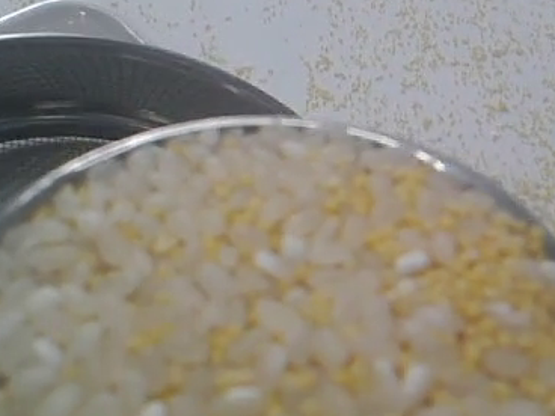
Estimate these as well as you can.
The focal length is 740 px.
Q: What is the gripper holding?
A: No gripper fingers are visible, so it isn't clear whether it is holding anything.
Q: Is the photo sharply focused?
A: No, the photo is soft and blurry, especially in the foreground.
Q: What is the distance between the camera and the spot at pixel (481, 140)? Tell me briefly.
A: About 40.2cm.
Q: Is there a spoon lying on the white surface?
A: No, no spoon can be seen on the white surface.
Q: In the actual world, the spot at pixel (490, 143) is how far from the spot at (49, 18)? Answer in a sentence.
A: The distance is about 23.3cm.
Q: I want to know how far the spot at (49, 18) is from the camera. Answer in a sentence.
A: That's 32.7cm.
